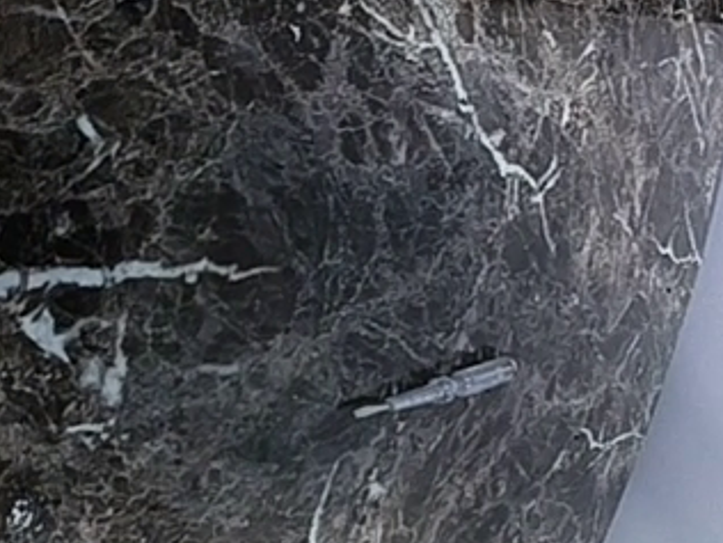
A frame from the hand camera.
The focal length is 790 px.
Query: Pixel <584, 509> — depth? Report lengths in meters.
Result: Depth: 0.610 m.
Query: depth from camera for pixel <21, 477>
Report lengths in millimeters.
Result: I'd estimate 199 mm.
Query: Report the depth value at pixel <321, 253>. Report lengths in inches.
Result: Pixel <321, 253> sits about 10.9 in away.
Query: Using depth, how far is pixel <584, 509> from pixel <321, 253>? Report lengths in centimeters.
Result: About 43.7 cm, straight-line.
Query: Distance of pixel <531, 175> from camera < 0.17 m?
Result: No.
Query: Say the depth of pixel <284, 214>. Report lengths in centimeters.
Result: The camera is 25.8 cm from pixel <284, 214>.
